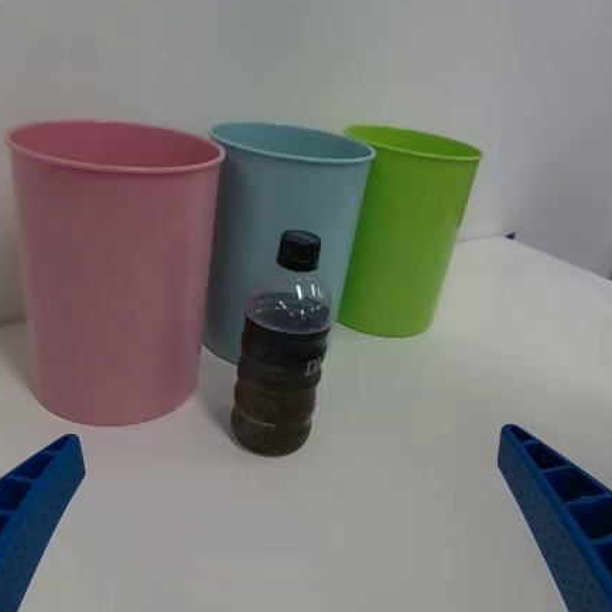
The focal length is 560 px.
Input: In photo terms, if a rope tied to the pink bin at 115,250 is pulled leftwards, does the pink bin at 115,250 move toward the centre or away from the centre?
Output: Away from the centre.
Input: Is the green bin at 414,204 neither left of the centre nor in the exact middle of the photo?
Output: Yes.
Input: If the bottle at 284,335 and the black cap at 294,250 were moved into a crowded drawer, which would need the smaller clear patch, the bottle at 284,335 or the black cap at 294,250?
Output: The black cap.
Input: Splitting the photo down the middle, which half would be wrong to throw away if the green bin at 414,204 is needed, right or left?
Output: Right.
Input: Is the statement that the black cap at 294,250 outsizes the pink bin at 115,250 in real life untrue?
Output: Yes.
